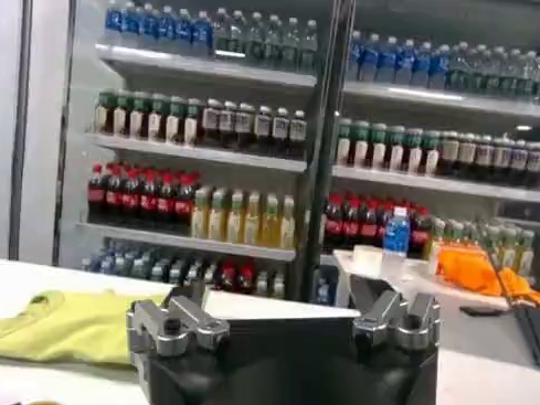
<question>Less than 10 ft between the lens and the surface at (90, 151)? Yes or no?</question>
<answer>Yes</answer>
<question>Need the closer of the surface at (300, 205) and the surface at (119, 371) to the camera. Answer in a sentence.</question>
<answer>Measured from the camera, the closer of the surface at (300, 205) and the surface at (119, 371) is the surface at (119, 371).</answer>
<question>Depth to the surface at (173, 259), please. Give it in feet. Answer in a sentence.</question>
<answer>In camera coordinates, the surface at (173, 259) has a depth of 5.5 ft.</answer>
<question>Depth comparison between the surface at (113, 183) and the surface at (6, 236): which is farther? Answer in a sentence.</question>
<answer>Between the surface at (113, 183) and the surface at (6, 236), the greater distance from the camera belongs to the surface at (6, 236).</answer>
<question>Guess how far the surface at (433, 144) is from the lens. Give it in feet. Answer in a sentence.</question>
<answer>The camera sees the surface at (433, 144) at a depth of 4.9 ft.</answer>
